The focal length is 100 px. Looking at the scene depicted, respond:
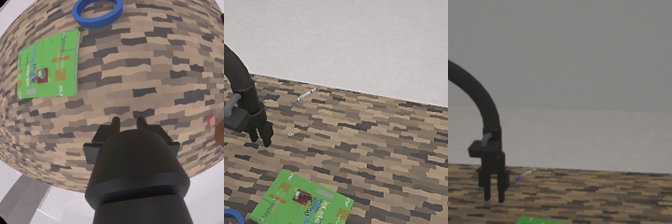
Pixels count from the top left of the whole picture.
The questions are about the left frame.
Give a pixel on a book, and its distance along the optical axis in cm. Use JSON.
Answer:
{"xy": [54, 64], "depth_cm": 14.5}

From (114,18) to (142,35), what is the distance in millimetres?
58

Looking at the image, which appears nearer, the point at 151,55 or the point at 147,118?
the point at 151,55

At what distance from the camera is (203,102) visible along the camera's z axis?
0.15 m

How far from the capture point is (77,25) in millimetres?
133

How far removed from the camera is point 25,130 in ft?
0.72

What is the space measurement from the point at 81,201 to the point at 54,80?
2.93 metres

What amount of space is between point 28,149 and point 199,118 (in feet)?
1.69

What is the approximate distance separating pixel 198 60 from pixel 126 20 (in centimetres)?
16.7

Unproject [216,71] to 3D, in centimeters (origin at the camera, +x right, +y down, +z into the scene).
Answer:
(24.9, -10.0, 12.2)

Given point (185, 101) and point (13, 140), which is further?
point (13, 140)

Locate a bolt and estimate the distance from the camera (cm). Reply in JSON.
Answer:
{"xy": [40, 74], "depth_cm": 13.7}

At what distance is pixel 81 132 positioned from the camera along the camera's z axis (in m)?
0.20

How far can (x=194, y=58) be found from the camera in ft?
0.42

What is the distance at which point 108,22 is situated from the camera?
0.12m

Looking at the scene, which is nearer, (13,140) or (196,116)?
(196,116)

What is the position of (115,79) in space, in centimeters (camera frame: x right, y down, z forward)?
(0.5, -5.6, 15.9)

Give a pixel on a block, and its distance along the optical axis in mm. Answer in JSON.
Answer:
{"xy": [210, 120], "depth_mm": 146}

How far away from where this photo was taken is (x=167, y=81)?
0.492ft

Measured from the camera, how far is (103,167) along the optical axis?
4.1 centimetres
